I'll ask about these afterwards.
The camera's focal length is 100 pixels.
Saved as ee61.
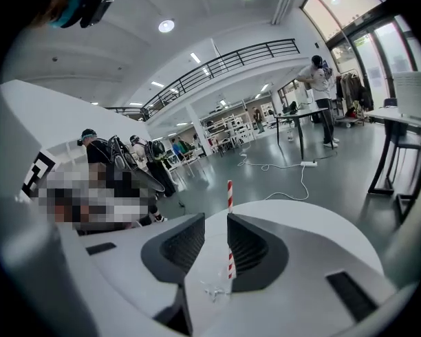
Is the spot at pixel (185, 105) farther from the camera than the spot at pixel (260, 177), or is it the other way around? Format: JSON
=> {"result": "spot at pixel (185, 105)"}
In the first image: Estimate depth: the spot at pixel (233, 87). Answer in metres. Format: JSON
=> {"result_m": 3.45}
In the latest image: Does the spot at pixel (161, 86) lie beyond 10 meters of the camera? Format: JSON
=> {"result": false}
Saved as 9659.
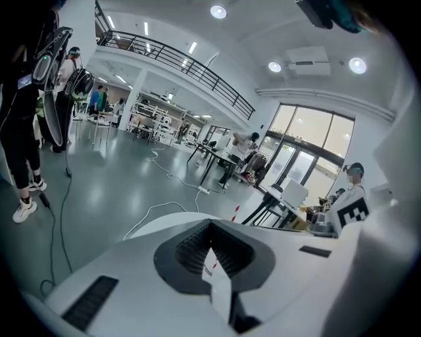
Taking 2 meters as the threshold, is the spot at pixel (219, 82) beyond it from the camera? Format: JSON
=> {"result": true}
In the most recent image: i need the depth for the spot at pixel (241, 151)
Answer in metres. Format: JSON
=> {"result_m": 2.48}
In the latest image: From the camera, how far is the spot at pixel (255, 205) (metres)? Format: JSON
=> {"result_m": 2.39}
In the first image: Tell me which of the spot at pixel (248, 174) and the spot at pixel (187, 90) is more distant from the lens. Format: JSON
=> {"result": "spot at pixel (187, 90)"}
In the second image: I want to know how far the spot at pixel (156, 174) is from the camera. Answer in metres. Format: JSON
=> {"result_m": 1.69}
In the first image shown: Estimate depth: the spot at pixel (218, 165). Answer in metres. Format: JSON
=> {"result_m": 2.92}
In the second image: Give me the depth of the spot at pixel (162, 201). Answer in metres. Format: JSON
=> {"result_m": 1.20}
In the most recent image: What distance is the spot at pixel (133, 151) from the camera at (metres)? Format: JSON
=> {"result_m": 2.01}
